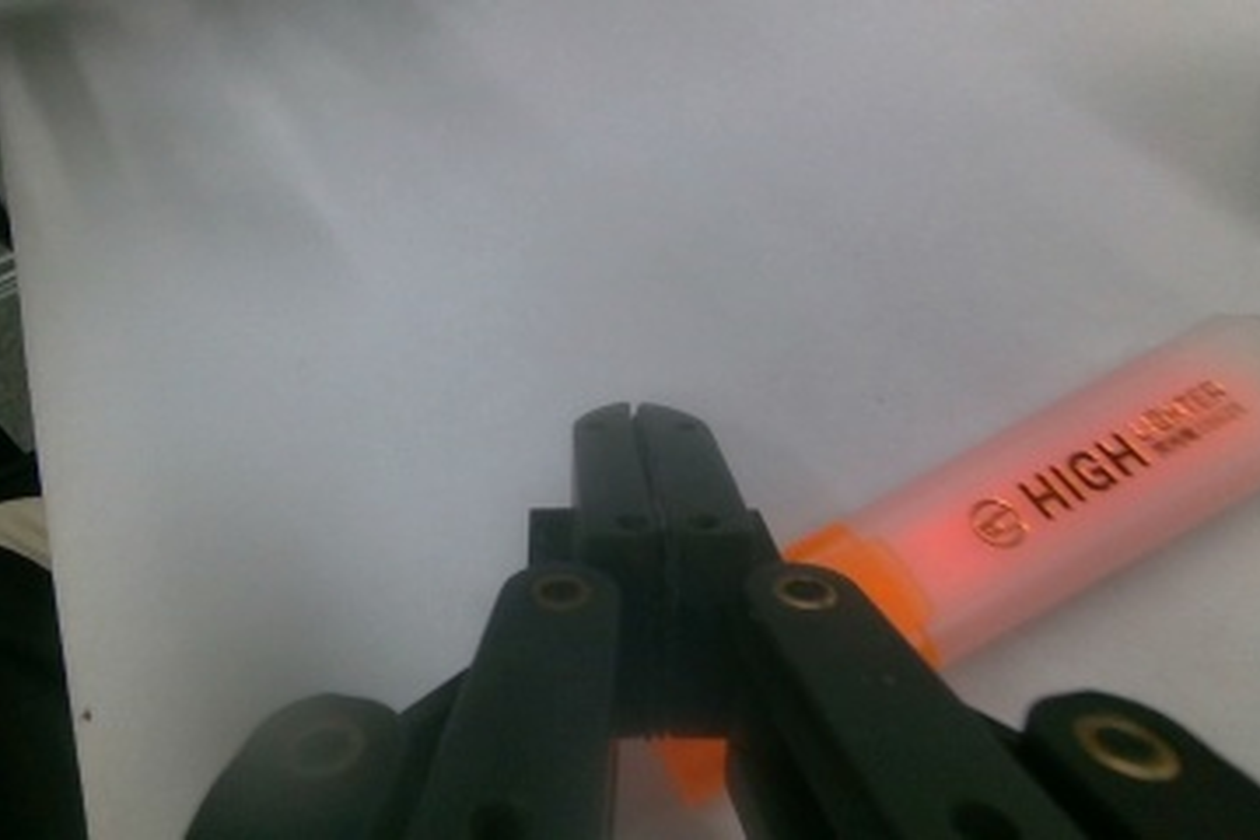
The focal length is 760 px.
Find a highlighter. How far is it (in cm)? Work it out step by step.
Position in the image: (1177, 435)
Edge pixels: (1029, 420), (1111, 571)
Size in the image = √((1111 − 1029)² + (571 − 420)²) = 172 px
Physical size ≈ 2.4 cm
Distance from the camera = focal length × physical size ÷ size in the image = 760 × 2.4 ÷ 172 = 10.6 cm
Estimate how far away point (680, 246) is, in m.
0.158
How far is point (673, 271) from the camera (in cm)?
15.5
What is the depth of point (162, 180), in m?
0.185
